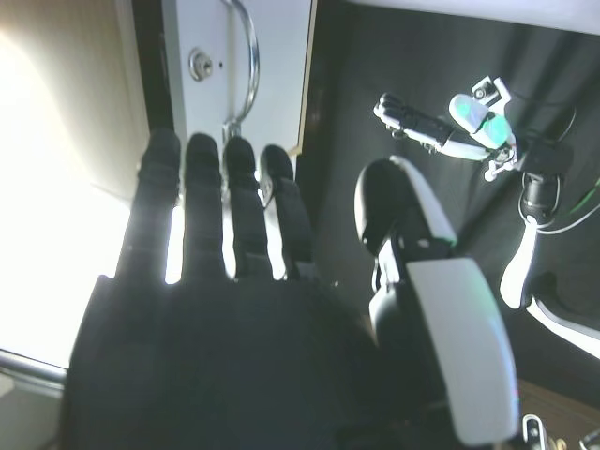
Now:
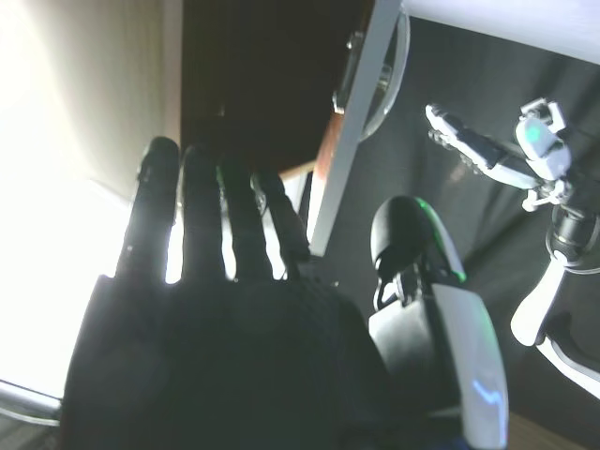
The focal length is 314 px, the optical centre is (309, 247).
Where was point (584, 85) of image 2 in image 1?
[549, 53]
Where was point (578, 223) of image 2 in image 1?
[540, 186]
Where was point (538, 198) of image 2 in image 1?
[497, 167]
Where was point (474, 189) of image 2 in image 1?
[457, 166]
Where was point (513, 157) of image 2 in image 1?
[459, 133]
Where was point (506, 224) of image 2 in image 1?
[492, 196]
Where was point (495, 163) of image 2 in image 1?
[445, 140]
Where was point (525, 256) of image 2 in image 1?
[514, 224]
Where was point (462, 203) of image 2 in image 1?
[448, 181]
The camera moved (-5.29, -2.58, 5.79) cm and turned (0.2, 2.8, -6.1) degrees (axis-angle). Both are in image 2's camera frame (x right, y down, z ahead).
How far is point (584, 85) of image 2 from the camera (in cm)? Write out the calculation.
Same point in image 1: (549, 53)
Lens distortion: too large to triangulate
Depth ≈ 70.5 cm
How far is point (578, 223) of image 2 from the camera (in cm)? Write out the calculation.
Same point in image 1: (540, 186)
Lens distortion: too large to triangulate
Depth ≈ 47.1 cm
